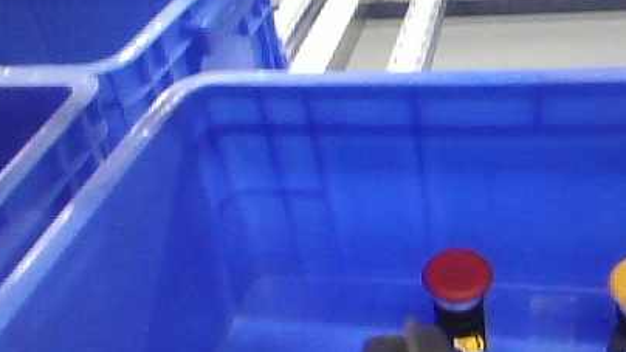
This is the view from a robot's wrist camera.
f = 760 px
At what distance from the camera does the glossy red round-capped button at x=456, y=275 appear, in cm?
42.2 cm
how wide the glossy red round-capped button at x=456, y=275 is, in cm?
3.9 cm
